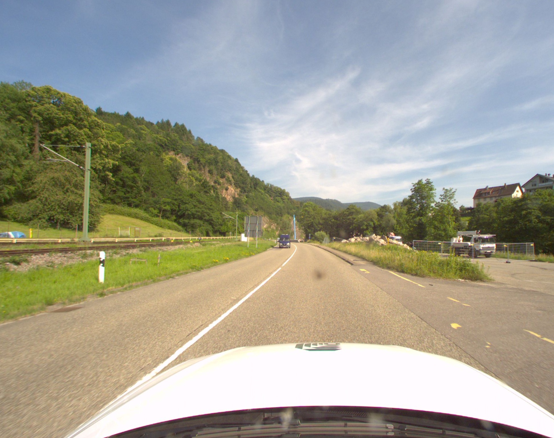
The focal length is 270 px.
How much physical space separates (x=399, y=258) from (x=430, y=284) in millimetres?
4243

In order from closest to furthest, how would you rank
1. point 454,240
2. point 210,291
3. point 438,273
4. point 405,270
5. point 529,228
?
point 210,291 → point 438,273 → point 405,270 → point 454,240 → point 529,228

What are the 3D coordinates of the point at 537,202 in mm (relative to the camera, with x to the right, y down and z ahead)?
(68204, -4406, 63805)

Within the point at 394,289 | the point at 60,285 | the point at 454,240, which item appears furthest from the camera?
the point at 454,240

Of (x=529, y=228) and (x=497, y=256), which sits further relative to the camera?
(x=529, y=228)

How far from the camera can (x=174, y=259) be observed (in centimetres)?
1807

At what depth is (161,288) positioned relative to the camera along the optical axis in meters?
9.67

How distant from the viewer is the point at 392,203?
6894cm

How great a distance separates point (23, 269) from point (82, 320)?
8009 millimetres

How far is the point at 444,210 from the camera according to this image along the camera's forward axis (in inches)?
1799

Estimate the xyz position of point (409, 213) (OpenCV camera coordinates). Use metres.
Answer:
(28.83, -1.26, 56.58)

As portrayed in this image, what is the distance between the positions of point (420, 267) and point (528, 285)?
163 inches

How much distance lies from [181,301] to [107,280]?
155 inches

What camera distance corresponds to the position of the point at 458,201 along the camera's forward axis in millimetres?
46030

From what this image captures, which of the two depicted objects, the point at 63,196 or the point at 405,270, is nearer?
the point at 405,270

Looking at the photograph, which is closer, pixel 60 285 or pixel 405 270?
pixel 60 285

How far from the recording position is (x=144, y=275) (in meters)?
11.4

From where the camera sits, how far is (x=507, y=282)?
10.4 m

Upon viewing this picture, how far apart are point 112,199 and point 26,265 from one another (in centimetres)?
7759

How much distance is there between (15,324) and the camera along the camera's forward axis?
236 inches

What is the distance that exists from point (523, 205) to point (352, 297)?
297 ft

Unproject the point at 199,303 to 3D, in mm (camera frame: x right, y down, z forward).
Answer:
(-1911, 2109, 7148)

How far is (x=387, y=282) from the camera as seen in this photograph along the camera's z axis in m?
9.23
